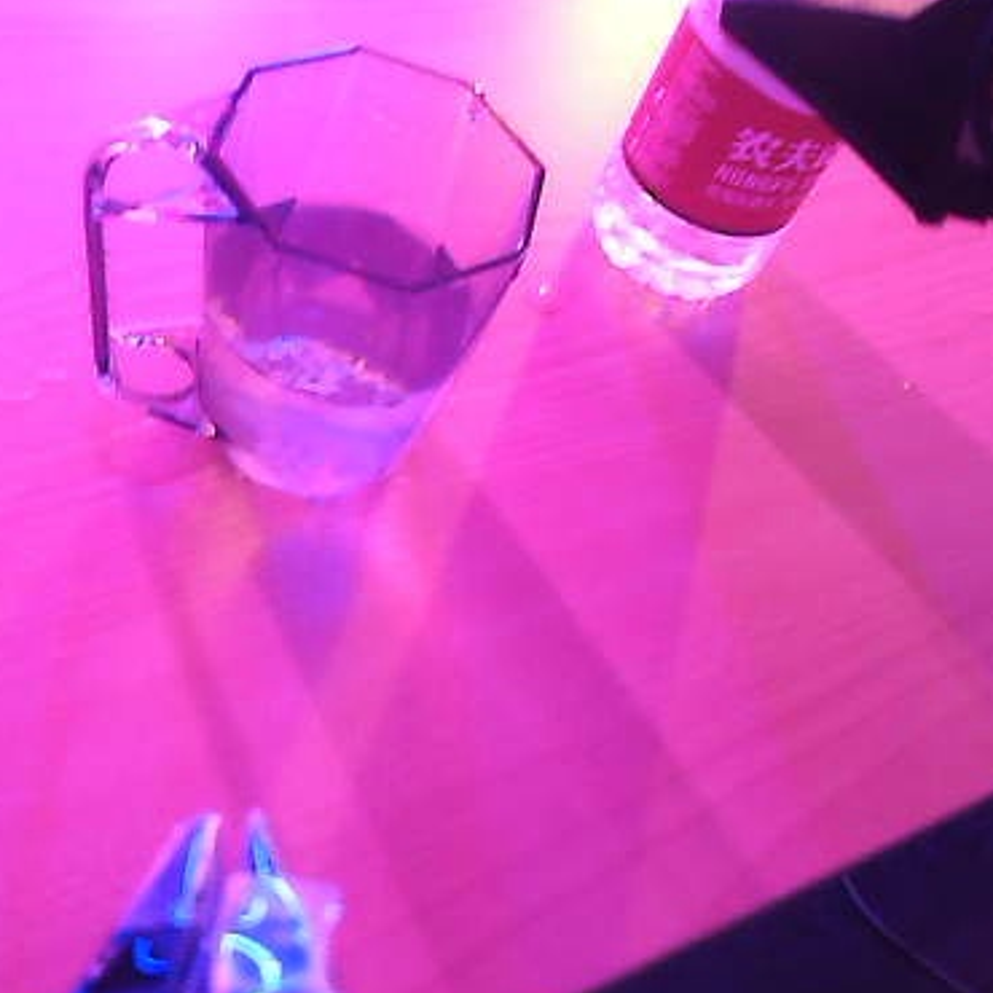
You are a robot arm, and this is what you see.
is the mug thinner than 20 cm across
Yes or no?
Yes.
